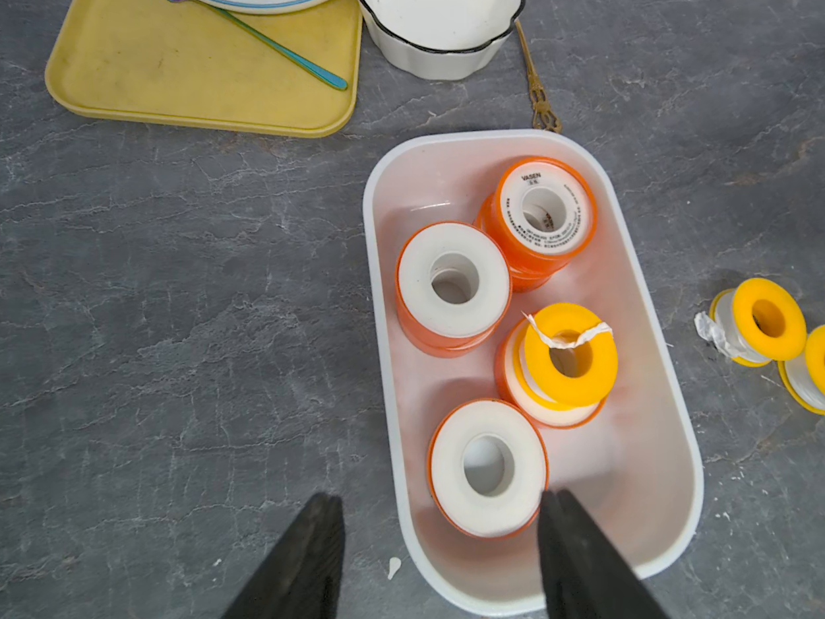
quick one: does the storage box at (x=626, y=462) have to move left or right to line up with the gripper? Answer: left
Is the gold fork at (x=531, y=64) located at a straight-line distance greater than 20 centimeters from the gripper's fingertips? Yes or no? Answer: yes
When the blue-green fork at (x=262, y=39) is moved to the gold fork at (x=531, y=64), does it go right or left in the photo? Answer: right
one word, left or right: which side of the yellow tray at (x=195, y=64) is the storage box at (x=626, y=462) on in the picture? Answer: right
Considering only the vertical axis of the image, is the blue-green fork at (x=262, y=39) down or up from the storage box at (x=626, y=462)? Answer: up
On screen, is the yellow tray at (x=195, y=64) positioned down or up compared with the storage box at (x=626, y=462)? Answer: up
